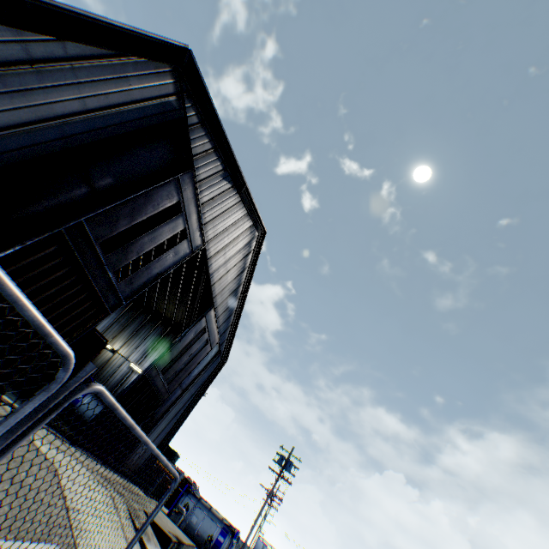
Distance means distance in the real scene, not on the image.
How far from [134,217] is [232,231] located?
7.69m

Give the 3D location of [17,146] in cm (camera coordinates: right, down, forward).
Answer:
(-698, -348, 746)

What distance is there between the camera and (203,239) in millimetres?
15789

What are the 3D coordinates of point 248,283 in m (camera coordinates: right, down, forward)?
(-2.24, 0.77, 23.48)

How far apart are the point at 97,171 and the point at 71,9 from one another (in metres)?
4.40

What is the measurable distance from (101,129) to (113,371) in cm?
2417

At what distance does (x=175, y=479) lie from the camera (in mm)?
4363

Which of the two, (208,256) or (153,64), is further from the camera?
(208,256)

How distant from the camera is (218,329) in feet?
72.3

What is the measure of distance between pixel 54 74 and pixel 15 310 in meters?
7.21

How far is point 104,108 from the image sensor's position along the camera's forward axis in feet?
29.1

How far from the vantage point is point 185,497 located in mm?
28406

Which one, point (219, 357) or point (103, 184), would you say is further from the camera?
point (219, 357)

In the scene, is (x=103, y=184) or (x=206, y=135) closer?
(x=103, y=184)

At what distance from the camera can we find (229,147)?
1427 centimetres

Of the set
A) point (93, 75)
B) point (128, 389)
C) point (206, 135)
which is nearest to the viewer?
point (93, 75)

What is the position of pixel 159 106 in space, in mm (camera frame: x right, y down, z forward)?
(-4354, -6377, 10438)

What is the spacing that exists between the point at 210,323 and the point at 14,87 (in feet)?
53.1

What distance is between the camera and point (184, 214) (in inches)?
537

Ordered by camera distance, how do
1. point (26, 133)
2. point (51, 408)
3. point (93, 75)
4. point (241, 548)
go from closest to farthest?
point (51, 408) < point (26, 133) < point (93, 75) < point (241, 548)

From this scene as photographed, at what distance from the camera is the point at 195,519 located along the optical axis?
27188 mm

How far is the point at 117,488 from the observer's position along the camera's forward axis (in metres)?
13.2

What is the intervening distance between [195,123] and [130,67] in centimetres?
335
